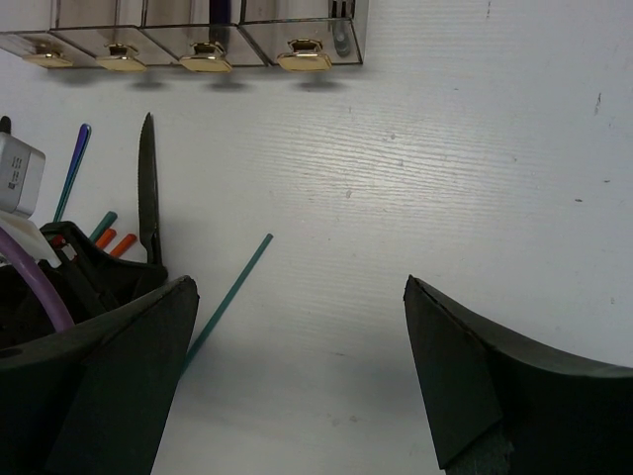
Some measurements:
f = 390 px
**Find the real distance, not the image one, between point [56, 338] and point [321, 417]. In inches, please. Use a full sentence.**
The real-world distance between point [56, 338] and point [321, 417] is approximately 10.5in.

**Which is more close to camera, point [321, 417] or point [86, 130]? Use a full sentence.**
When point [321, 417] and point [86, 130] are compared by distance to the camera, the closer is point [321, 417].

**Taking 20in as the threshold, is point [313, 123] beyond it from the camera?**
no

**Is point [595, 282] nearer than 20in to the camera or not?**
yes

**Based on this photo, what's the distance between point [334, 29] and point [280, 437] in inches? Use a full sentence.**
The vector from point [334, 29] to point [280, 437] has a length of 12.5in.

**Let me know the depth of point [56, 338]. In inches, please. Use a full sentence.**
The camera is separated from point [56, 338] by 3.4in.

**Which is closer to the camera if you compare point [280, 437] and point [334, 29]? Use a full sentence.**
From the camera's viewpoint, the closer of point [280, 437] and point [334, 29] is point [334, 29].

